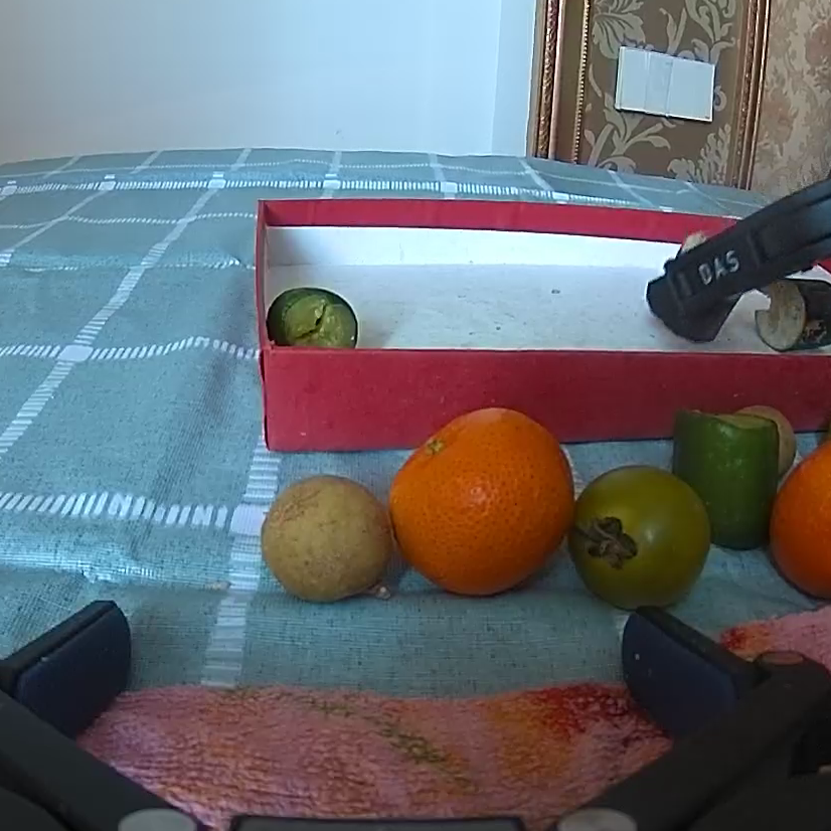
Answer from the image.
> If a cloth is pulled across the picture starting from the right edge, which gets covered first: the dark green persimmon-like fruit near (641, 537) or the brown round fruit near (329, 537)?
The dark green persimmon-like fruit.
> Pushing the cut green chunk from its left side in the image, would it travel toward the edge or the middle of the photo?
The edge.
> Measuring horizontal pixel position from the image's left edge, is the cut green chunk farther from that edge than the brown round fruit near (329, 537)?
Yes.
> Should a rope on the dark green persimmon-like fruit near (641, 537) be pulled leftwards to centre it in the frame?
Yes.
